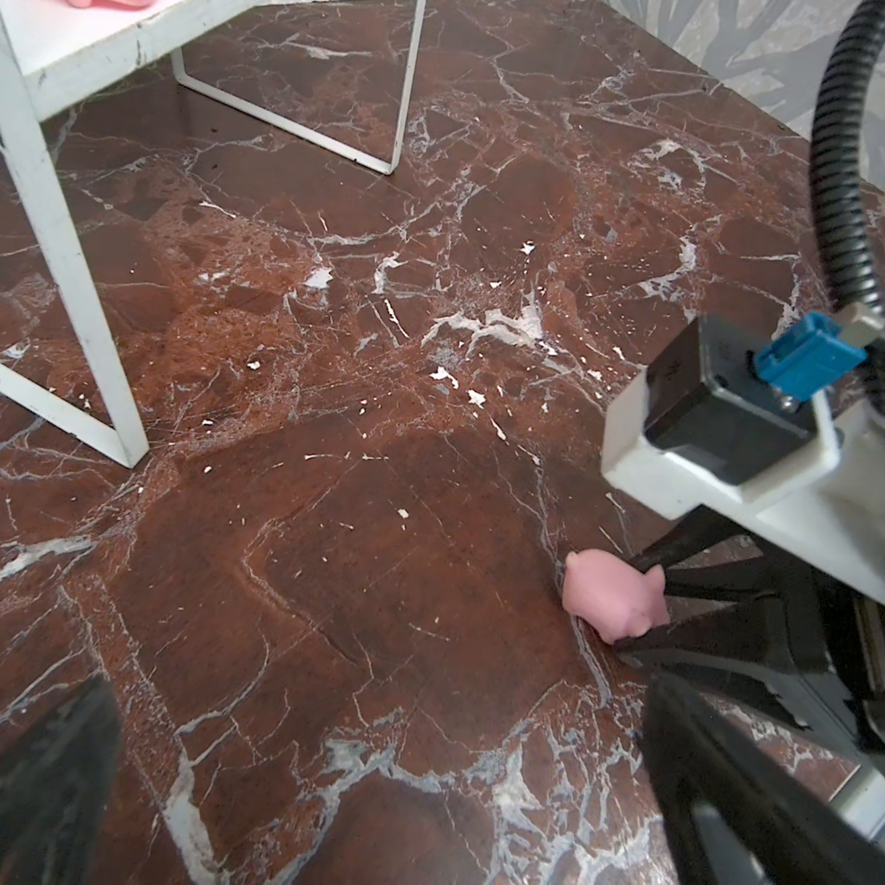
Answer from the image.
<question>For the next grasp on the shelf leg seen at 47,176, shift left or shift right? Answer in JSON.</question>
<answer>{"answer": "left"}</answer>
<question>How far forward must the end effector still travel before its fingertips draw level with the shelf leg seen at 47,176? Report lengths in centimetres. Answer in JSON.</question>
<answer>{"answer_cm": 10}</answer>
<question>My hand camera: how far up or down to the shelf leg seen at 47,176 from my aim? Report lengths in centimetres. Answer in JSON. Use signs: + is down.</question>
<answer>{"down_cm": -7}</answer>
